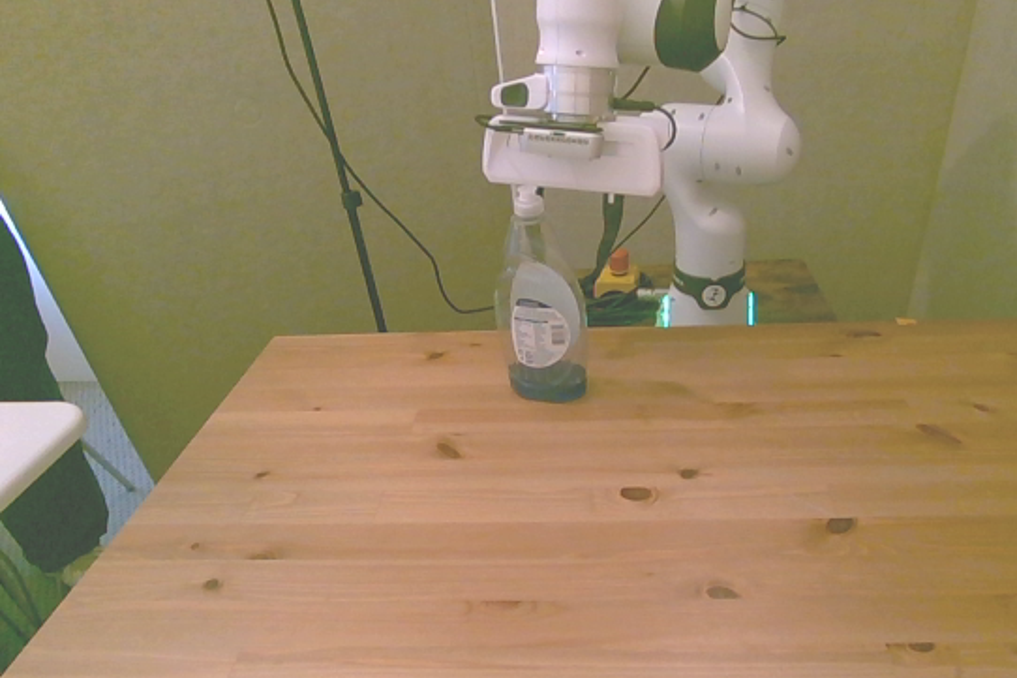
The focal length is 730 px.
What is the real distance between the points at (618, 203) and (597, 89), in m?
0.12
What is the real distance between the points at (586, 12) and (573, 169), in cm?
15.5
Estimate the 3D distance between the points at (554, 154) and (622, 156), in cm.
7.4
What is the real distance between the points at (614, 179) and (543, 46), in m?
0.15
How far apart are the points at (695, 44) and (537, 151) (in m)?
0.20
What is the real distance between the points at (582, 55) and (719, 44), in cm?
15.7
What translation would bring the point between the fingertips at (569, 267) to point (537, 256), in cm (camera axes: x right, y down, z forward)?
-3.7, -1.2, -1.0
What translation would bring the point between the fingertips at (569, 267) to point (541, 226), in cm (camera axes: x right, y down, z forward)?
-3.2, -4.6, -1.3
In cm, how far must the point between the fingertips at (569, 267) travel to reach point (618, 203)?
10.0
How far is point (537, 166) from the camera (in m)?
0.80
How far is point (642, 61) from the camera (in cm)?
80.0
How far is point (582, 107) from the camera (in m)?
0.74
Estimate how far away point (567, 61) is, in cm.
72.2
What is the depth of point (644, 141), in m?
0.76
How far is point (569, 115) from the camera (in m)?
0.74
